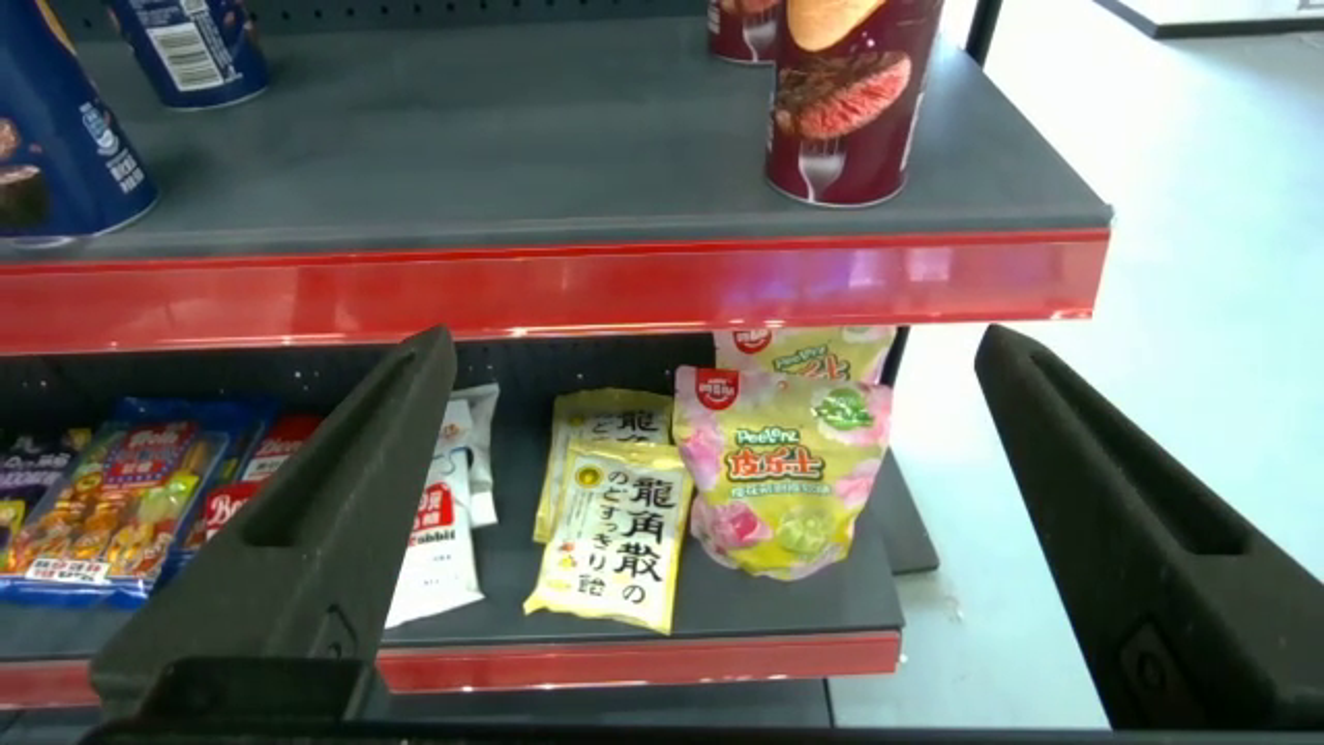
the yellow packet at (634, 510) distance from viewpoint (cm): 65.6
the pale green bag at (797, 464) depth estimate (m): 0.554
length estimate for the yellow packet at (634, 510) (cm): 17.3
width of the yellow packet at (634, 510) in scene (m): 0.117
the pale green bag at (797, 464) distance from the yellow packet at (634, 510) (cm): 18.0
